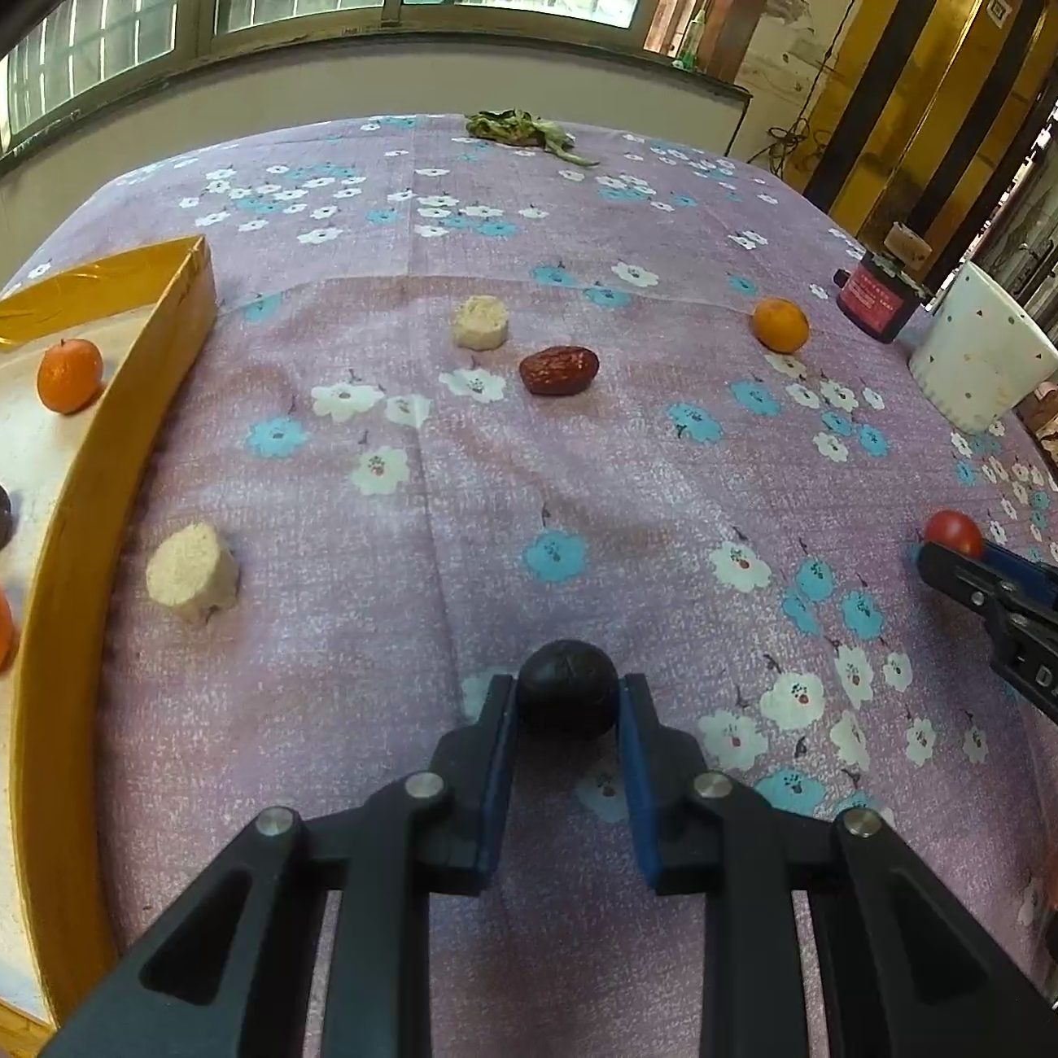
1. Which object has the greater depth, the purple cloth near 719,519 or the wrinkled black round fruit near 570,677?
the purple cloth
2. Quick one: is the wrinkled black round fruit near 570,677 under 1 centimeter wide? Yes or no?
no
